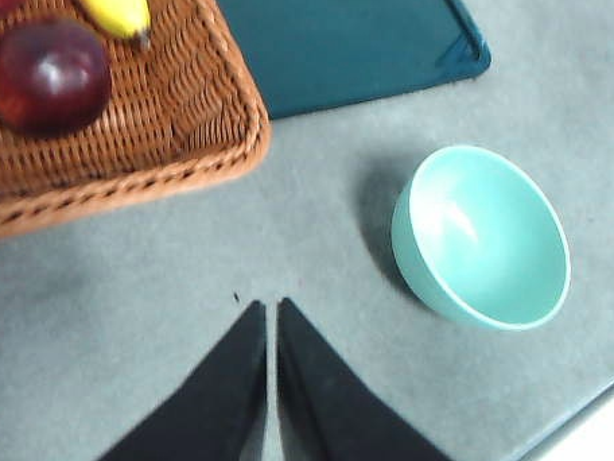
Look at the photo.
(1) the bowl, width
Solution: My estimate is 0.119 m.
(2) What's the 3D distance the bowl located at x=484, y=237 to the plum located at x=46, y=76?
Solution: approx 0.315 m
(3) Is it the basket or the bowl that's closer to the camera?
Solution: That would be the basket.
(4) Depth of the plum from the viewer?
Solution: It's 0.293 m away.
